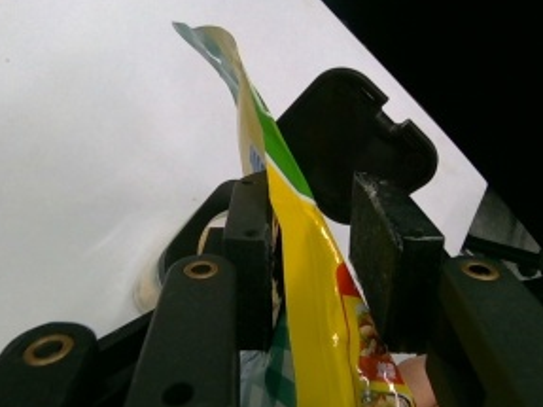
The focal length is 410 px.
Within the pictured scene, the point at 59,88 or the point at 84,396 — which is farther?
the point at 59,88

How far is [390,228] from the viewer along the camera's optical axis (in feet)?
0.263

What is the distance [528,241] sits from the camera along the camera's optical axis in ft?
4.953

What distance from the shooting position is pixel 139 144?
29.5cm

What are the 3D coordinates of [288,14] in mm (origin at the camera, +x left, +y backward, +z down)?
(-18, -423, -196)

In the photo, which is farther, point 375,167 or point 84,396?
point 375,167

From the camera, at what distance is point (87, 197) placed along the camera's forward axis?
26.5cm

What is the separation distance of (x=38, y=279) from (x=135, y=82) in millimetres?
157

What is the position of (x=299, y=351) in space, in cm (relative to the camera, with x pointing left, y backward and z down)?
(-0.6, -8.4, 3.0)

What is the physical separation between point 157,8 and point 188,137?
122 millimetres

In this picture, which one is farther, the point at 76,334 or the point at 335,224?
the point at 335,224

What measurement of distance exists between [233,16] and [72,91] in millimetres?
173

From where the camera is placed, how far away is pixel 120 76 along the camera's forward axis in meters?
0.306

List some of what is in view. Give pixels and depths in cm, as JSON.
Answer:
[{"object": "bag", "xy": [307, 258], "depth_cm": 9.1}]

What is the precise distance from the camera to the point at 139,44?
1.061 feet

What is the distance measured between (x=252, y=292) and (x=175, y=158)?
0.785 ft

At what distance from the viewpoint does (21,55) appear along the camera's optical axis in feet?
0.905

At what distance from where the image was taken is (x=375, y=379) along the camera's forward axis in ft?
0.267
